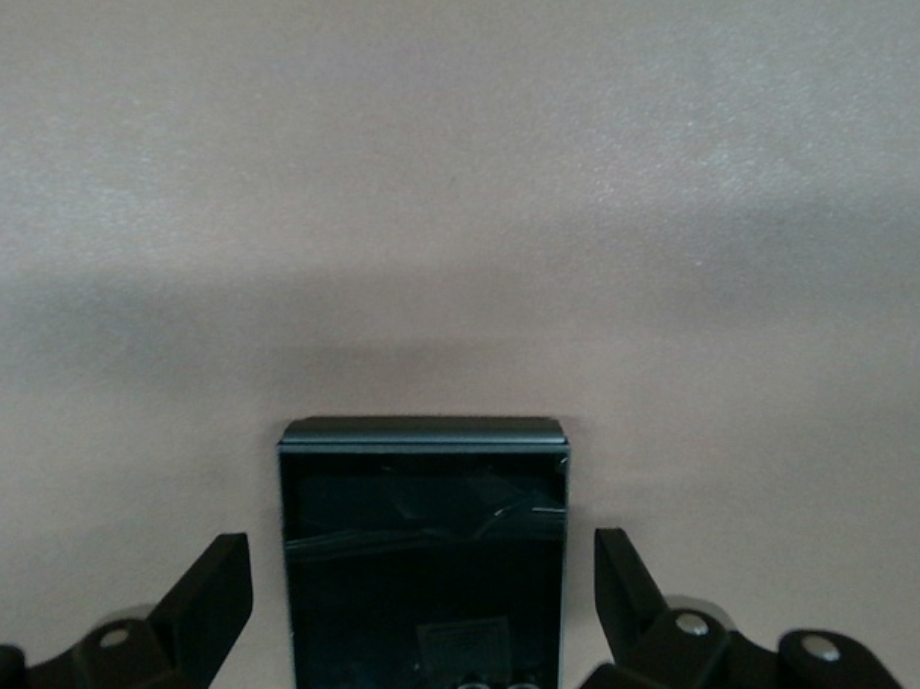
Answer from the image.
Please report the distance between the lens and the black glossy phone at (x=423, y=546). Report lengths in metres. Digits only.
Answer:
0.15
